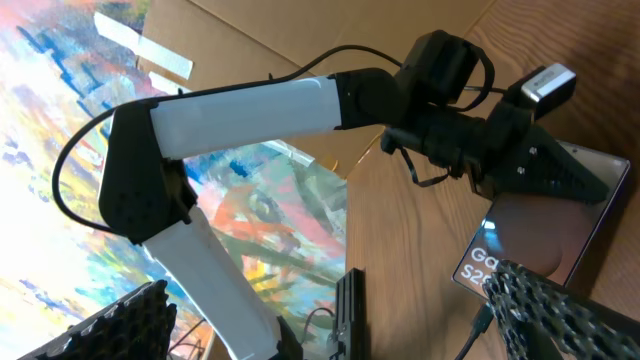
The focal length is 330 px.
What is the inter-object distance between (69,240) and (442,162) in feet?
4.699

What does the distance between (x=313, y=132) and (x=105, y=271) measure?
1417 millimetres

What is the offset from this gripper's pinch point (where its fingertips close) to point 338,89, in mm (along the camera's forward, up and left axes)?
(225, 122, -22)

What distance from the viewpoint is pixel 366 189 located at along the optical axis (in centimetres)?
75.5

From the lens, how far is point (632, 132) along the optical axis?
0.937 feet

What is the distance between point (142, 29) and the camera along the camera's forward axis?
725 mm

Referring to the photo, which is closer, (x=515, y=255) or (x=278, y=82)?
(x=515, y=255)

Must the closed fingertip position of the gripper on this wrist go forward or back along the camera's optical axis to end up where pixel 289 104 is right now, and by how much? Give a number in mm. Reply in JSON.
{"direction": "forward", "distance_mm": 221}

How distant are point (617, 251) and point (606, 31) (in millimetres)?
259

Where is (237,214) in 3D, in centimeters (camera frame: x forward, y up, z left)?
(109.2, -12.2, 26.7)

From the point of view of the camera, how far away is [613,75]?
0.328 meters

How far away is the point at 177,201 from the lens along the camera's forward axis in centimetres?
31.7

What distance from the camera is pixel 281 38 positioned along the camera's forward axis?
0.712 metres

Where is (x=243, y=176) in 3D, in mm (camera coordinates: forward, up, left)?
(985, 5, 222)

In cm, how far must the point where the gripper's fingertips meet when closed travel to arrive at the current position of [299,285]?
127.0

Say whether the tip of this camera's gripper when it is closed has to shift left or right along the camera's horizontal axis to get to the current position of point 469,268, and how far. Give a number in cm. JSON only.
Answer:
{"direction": "right", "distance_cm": 14.4}

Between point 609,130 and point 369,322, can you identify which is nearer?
point 609,130

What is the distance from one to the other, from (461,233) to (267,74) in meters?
0.564

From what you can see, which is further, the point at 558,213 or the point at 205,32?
the point at 205,32

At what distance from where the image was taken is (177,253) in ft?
1.066

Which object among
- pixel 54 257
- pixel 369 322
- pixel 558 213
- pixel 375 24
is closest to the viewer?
pixel 558 213

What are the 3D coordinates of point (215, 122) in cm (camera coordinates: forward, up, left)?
(30.5, 5.3, 9.5)

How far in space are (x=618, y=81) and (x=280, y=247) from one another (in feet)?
3.332

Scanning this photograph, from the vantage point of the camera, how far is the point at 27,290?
146.6 centimetres

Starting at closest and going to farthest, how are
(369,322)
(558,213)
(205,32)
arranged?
(558,213)
(369,322)
(205,32)

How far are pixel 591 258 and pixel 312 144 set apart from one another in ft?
2.205

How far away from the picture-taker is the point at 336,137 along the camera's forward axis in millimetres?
850
